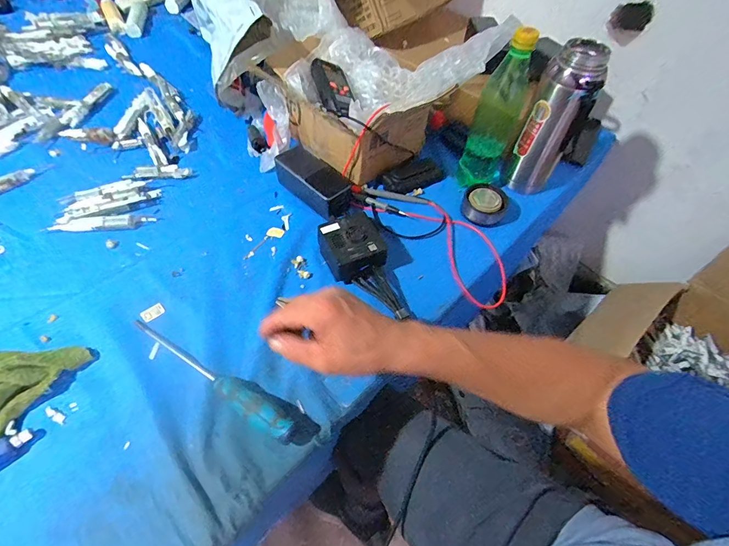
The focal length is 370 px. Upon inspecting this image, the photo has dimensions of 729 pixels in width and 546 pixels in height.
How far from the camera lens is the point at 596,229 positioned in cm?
87.5

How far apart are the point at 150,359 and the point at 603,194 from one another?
2.925 feet

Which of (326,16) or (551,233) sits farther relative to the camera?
(551,233)

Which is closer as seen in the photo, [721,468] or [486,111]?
[721,468]

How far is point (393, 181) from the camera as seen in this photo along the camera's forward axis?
0.617 metres

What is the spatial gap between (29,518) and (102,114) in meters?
0.657

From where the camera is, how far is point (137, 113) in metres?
0.682

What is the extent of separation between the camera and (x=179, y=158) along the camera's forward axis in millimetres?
640

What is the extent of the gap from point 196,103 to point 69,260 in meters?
0.392

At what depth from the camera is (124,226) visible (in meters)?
0.539

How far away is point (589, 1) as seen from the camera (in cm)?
70.1

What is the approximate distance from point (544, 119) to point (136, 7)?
992 millimetres

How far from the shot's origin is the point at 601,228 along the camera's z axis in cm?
87.3

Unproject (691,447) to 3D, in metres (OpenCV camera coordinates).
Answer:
(0.250, 0.134, 0.285)

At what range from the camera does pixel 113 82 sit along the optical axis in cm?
75.7

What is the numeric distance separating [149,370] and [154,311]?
0.079 metres

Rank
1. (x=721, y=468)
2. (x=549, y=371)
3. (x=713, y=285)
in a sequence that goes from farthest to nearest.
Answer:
1. (x=713, y=285)
2. (x=549, y=371)
3. (x=721, y=468)

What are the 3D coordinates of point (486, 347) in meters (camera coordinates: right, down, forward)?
(0.116, 0.071, 0.355)

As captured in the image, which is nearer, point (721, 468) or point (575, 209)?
point (721, 468)

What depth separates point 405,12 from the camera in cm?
69.2

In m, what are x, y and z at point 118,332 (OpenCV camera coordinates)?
(-0.300, 0.073, 0.455)

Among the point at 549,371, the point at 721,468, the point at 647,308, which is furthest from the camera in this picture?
the point at 647,308

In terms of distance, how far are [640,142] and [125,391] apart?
939 mm
